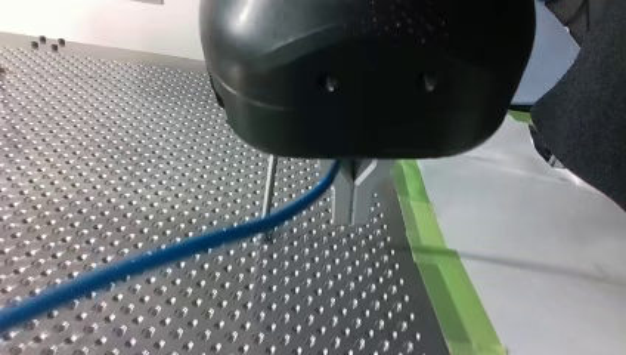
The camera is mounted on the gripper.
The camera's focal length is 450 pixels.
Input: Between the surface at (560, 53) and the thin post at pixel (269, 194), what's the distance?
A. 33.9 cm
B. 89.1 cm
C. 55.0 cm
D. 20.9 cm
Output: B.
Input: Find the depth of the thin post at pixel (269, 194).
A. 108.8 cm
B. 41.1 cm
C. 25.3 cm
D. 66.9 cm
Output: B.
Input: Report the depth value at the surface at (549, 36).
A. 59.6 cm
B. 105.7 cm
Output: B.
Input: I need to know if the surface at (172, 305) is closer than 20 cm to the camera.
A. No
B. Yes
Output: A.
